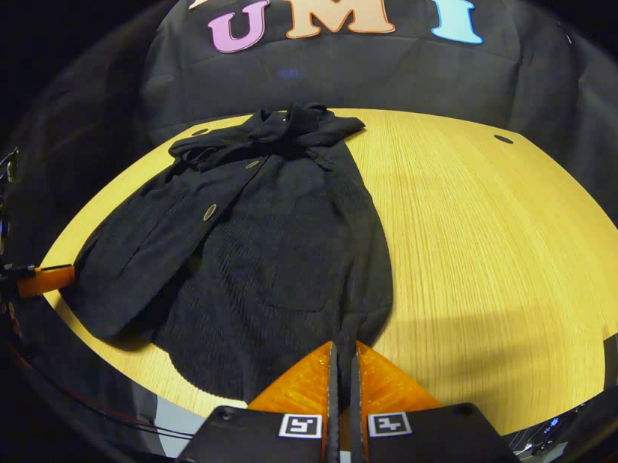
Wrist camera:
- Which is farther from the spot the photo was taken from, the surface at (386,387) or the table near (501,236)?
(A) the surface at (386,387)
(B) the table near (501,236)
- B
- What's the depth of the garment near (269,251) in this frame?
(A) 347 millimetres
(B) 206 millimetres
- B
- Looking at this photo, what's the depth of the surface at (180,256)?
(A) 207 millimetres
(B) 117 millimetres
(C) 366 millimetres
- A
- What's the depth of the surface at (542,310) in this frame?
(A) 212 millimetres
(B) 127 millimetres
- B
